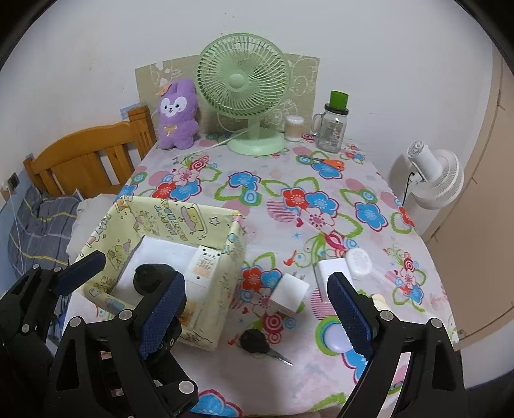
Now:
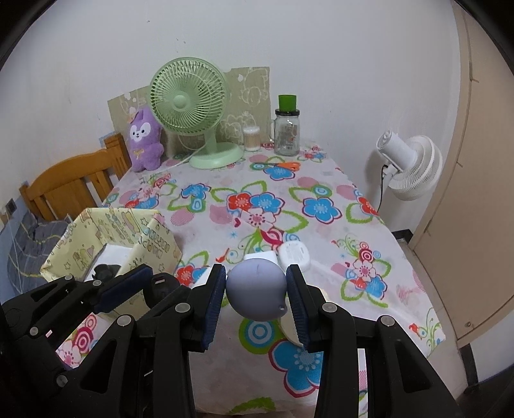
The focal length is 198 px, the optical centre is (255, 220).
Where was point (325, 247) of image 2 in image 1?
[379, 254]
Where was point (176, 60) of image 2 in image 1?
[236, 35]
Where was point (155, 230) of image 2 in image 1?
[237, 235]
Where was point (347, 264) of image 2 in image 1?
[396, 272]
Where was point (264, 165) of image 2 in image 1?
[310, 159]
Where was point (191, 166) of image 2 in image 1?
[230, 150]
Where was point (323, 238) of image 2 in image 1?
[376, 245]
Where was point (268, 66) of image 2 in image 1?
[319, 57]
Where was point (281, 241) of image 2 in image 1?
[343, 246]
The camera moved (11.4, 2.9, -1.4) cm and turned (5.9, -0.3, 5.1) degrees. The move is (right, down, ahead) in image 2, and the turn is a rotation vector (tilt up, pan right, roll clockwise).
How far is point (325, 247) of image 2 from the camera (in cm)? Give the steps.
Match in image 1: (379, 254)
Lens distortion: too large to triangulate
Depth ≈ 30.8 cm
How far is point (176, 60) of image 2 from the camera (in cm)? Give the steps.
Match in image 1: (236, 35)
Lens distortion: too large to triangulate
Depth ≈ 32.0 cm
